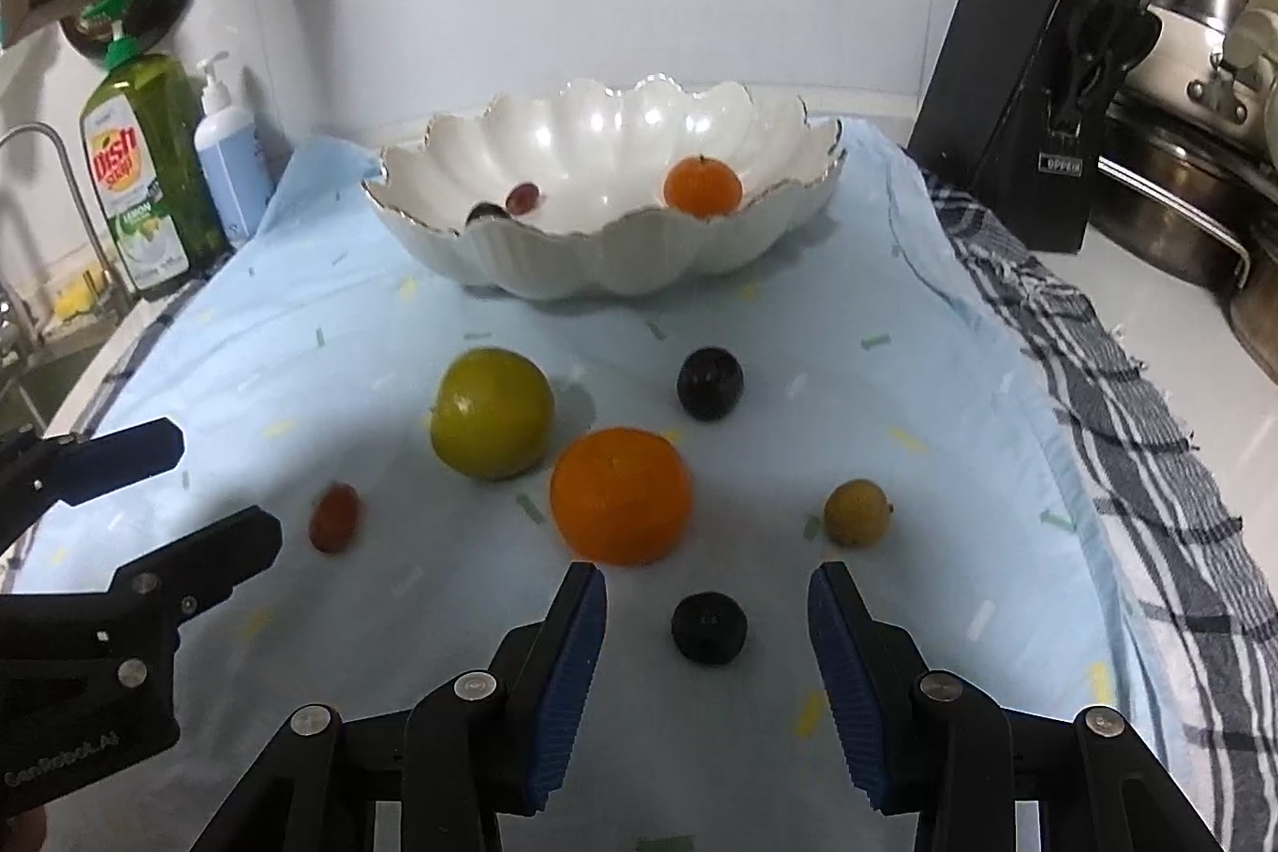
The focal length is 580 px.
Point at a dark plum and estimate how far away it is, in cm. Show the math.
Location: (709, 626)
Edge pixels: (670, 629), (747, 629)
Span in the image = 747 − 670 = 77 px
Actual span ≈ 2.2 cm
Depth = focal length × actual span / span in the image = 580 × 2.2 / 77 = 16.6 cm
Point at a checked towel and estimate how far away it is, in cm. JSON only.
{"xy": [1158, 451], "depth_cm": 22.0}
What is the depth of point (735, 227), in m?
0.242
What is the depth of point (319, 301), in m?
0.298
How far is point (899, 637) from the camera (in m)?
0.087
